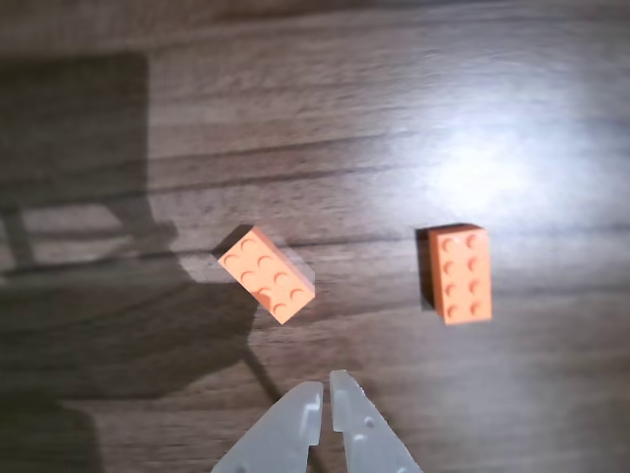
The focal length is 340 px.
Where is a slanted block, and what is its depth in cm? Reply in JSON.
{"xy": [266, 274], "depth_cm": 11.5}
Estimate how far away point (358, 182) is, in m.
0.117
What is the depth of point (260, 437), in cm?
7.6
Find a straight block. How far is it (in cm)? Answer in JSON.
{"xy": [459, 272], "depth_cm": 11.3}
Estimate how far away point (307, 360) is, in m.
0.134
